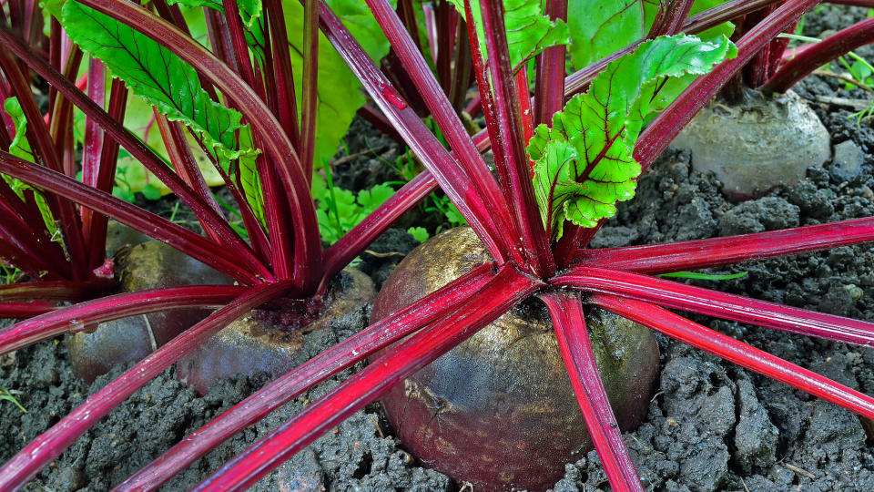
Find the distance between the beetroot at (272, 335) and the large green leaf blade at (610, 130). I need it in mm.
147 mm.
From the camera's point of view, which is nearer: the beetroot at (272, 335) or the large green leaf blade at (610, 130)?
The large green leaf blade.
